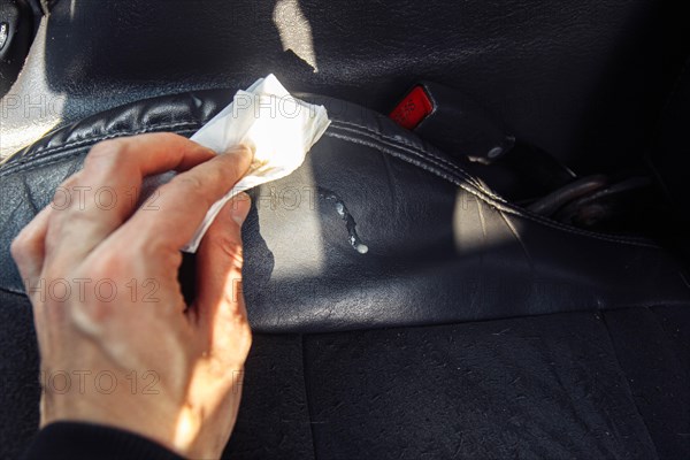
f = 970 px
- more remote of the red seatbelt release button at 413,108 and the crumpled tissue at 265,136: The red seatbelt release button
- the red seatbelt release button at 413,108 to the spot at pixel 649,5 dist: 177 millimeters
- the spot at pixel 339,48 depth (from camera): 669 millimeters
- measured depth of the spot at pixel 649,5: 671 millimeters
